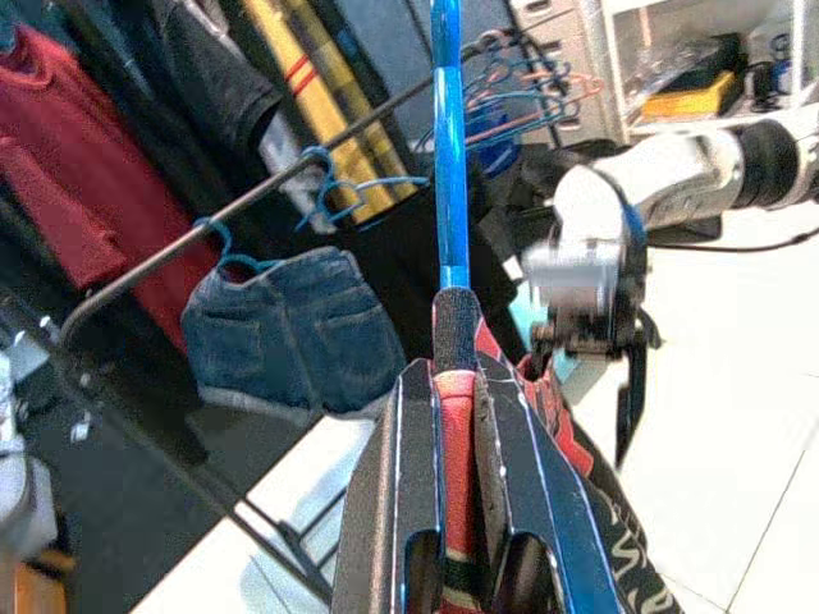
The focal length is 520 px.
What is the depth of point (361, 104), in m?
0.899
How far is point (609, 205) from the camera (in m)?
0.329
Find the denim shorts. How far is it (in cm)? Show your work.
Position in the image: (288, 328)
Edge pixels: (190, 362), (392, 323)
Apparent size = sqrt((392 - 190)^2 + (362 - 323)^2) = 206 px
True size: about 34.6 cm
Depth = focal length * true size / apparent size = 520 * 34.6 / 206 = 87.3 cm
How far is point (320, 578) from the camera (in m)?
1.081
